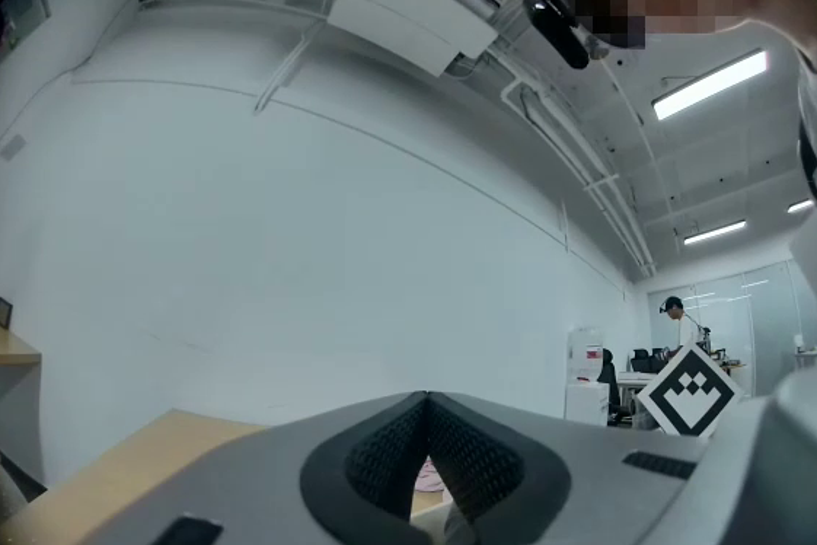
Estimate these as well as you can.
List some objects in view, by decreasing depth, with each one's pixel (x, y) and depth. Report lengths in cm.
- black office chair: [608, 375], 187.0 cm
- pink cloth: [428, 480], 42.8 cm

